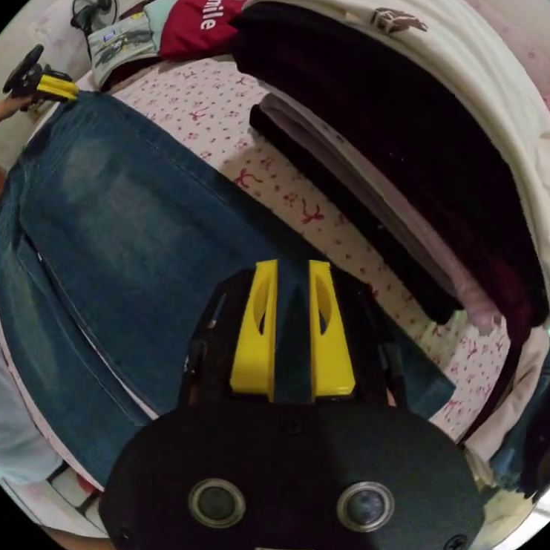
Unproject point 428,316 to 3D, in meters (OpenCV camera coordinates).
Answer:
(0.172, 0.049, 0.193)

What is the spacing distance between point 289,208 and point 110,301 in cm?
21.8

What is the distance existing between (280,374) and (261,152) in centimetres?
23.8

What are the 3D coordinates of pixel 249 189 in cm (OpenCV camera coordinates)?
(-2.8, -9.1, 21.2)

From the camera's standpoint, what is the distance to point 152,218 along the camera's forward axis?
0.20m

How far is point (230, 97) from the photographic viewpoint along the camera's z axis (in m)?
0.23

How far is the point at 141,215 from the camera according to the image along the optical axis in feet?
0.65

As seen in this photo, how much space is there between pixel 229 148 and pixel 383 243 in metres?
0.21

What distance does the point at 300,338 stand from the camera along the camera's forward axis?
184mm

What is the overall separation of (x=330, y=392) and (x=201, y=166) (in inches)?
9.27

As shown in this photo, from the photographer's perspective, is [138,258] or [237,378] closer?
[237,378]

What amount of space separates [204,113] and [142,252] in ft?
0.67

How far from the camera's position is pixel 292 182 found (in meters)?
0.21

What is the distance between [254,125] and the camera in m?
0.21

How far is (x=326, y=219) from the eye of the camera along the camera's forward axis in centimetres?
20.8

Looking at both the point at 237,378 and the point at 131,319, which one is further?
the point at 131,319

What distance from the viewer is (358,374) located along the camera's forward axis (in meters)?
0.06

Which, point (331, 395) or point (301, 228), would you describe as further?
point (301, 228)

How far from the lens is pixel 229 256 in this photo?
193 mm

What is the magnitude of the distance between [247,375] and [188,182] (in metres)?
0.21

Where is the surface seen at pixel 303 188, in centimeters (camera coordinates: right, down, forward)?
(3.1, -9.4, 21.2)
